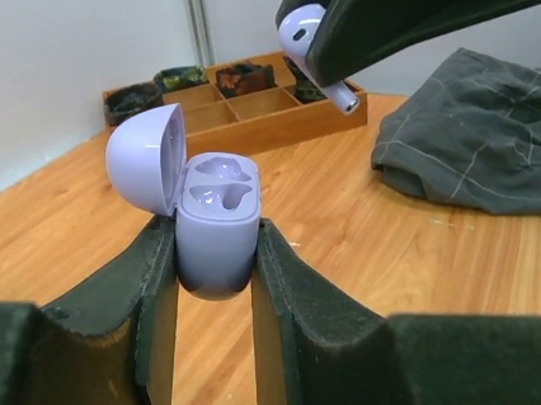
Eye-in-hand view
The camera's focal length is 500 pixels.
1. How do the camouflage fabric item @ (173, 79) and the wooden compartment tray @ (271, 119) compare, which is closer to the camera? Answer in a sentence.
In the depth comparison of the camouflage fabric item @ (173, 79) and the wooden compartment tray @ (271, 119), the closer one is the wooden compartment tray.
